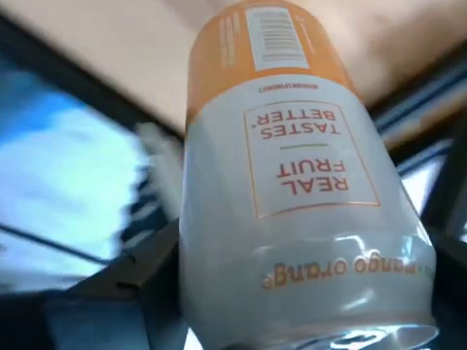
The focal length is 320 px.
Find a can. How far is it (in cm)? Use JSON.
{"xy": [306, 253], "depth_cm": 6.2}
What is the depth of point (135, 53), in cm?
20.5
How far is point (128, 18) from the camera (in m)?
0.191
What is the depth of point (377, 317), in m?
0.061
